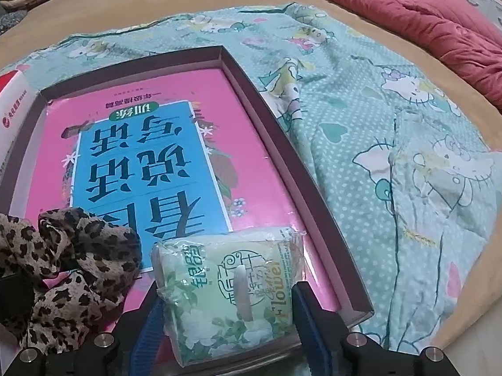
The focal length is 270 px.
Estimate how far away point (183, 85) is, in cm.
26.7
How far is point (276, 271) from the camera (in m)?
0.112
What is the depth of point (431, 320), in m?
0.132
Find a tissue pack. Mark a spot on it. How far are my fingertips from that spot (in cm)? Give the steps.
Where the fingertips would meet: at (236, 291), depth ≈ 12.9 cm
Tissue pack: at (234, 290), depth ≈ 10.9 cm
Forward = object depth − fingertip depth = 10.9 − 12.9 = -2.0 cm
Right of the fingertips ≈ -0.1 cm
Down from the fingertips ≈ -0.6 cm
Distance = √(forward² + right² + down²) = √((-2.0)² + (-0.1)² + (-0.6)²) = 2.1 cm
